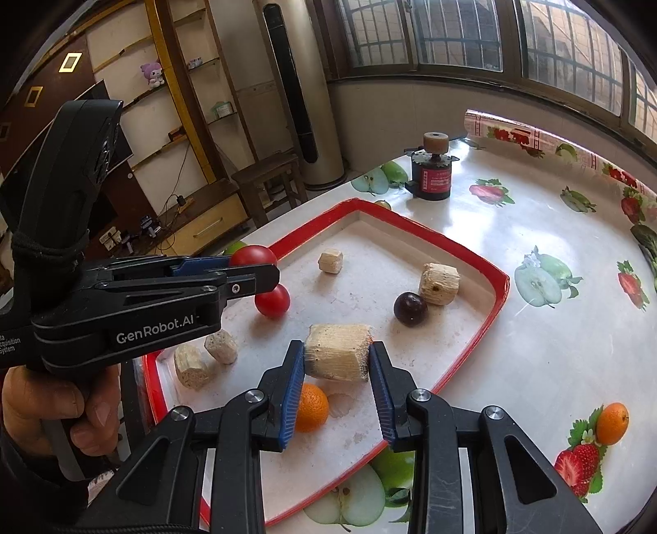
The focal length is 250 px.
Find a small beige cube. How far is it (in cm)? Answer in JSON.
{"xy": [329, 262], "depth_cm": 24.1}
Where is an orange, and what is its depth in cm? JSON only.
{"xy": [313, 403], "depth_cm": 14.8}
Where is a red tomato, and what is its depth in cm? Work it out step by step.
Position in the image: (272, 304)
Endpoints: (258, 310), (289, 295)
Apparent size = √((289 - 258)² + (310 - 295)²) = 34 px
Actual size ≈ 3.1 cm
Depth = focal length · actual size / apparent size = 250 · 3.1 / 34 = 22.8 cm
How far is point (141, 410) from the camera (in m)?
0.16
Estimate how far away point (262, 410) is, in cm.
7.1
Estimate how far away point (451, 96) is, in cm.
99.1
